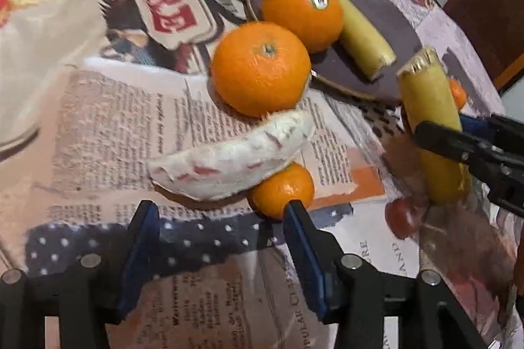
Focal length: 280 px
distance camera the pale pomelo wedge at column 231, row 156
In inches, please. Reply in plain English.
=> Depth: 4.8in.
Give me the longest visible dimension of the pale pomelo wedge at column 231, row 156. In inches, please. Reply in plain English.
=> It's about 3.2in long.
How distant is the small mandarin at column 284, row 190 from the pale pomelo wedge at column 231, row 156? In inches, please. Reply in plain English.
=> Best guess: 1.4in.
